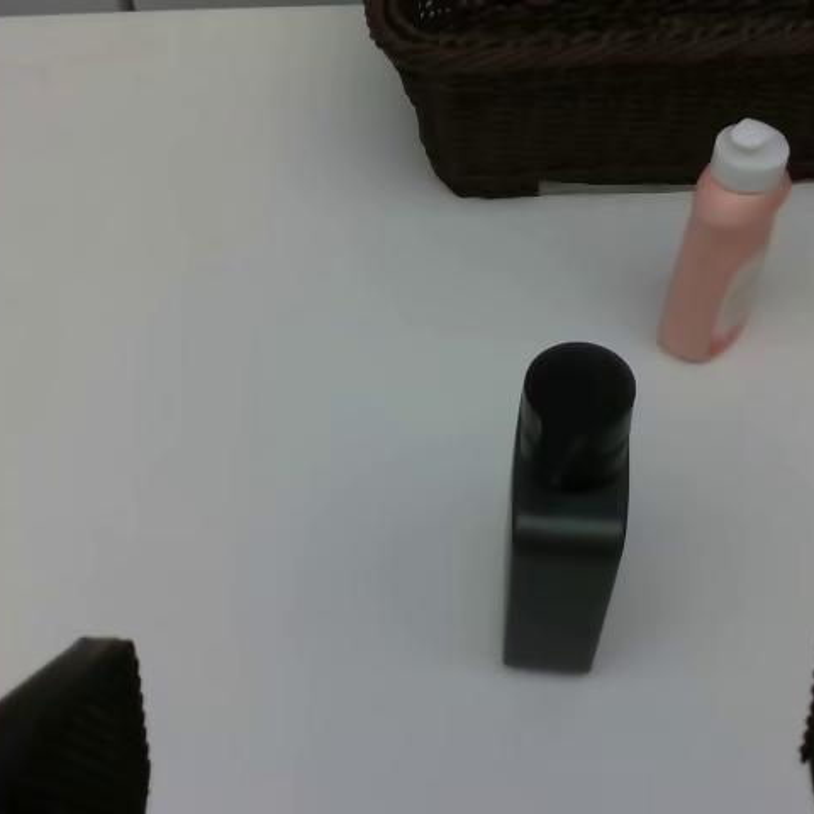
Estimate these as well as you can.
Say how far the tool tip is from the dark brown basket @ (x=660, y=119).
around 16.3 in

distance gripper fingertips→the pink bottle @ (x=723, y=246)?
around 12.3 in

Could you work out how far sideways the hand must move to line up with the dark green pump bottle @ (x=574, y=528)?
right 1.3 in

How far ahead along the tool axis is the dark green pump bottle @ (x=574, y=528) from the TCP?
around 6.1 in

